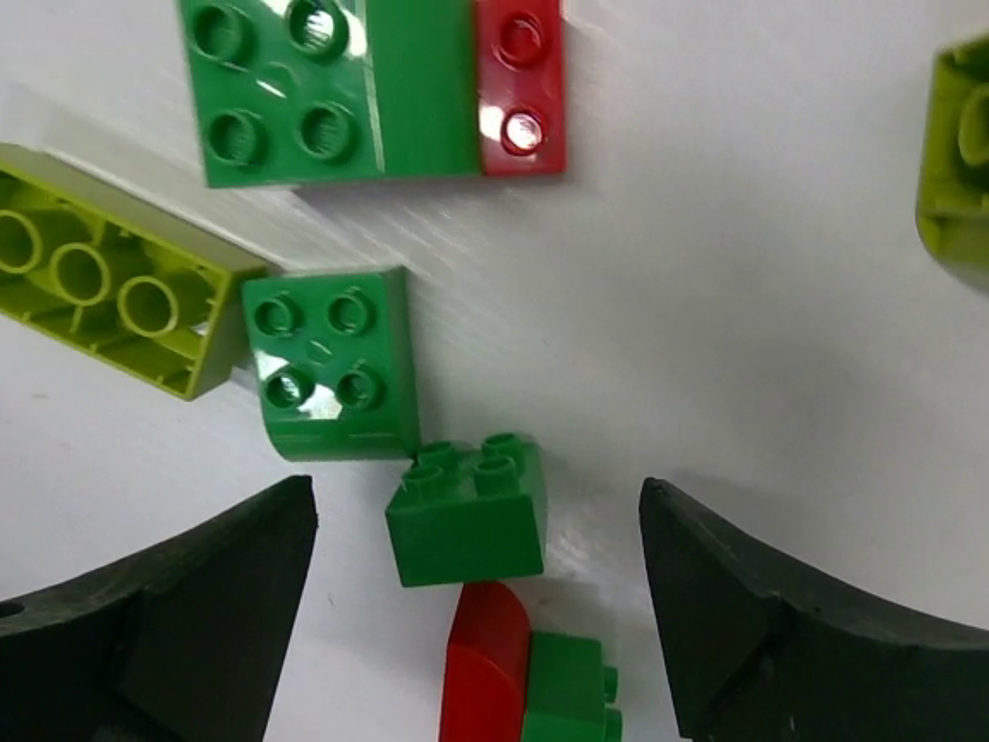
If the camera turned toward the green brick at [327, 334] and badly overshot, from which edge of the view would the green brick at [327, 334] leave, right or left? right
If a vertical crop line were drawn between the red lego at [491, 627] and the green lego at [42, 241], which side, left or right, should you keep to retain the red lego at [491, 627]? right
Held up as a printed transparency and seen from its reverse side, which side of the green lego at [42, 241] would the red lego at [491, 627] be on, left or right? left
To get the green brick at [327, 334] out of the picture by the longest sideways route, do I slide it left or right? right
